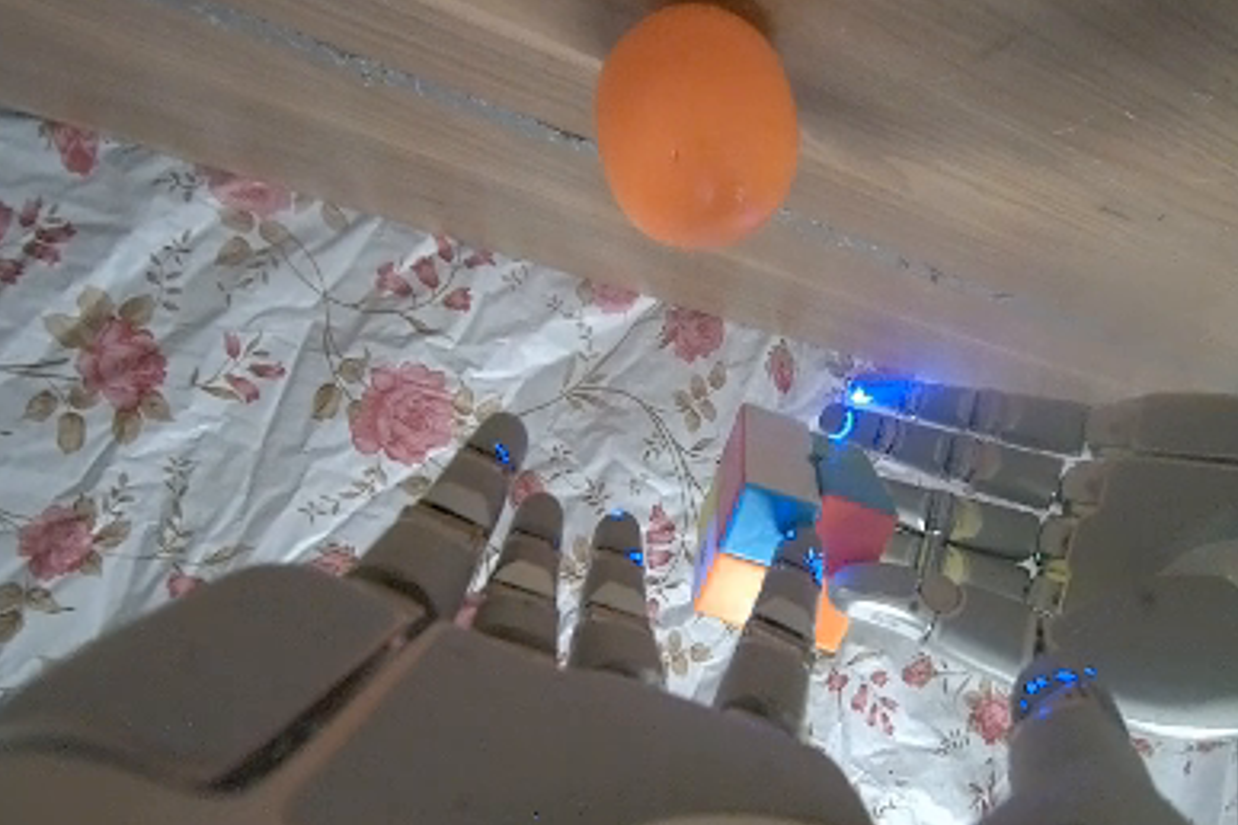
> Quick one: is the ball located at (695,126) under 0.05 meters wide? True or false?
false
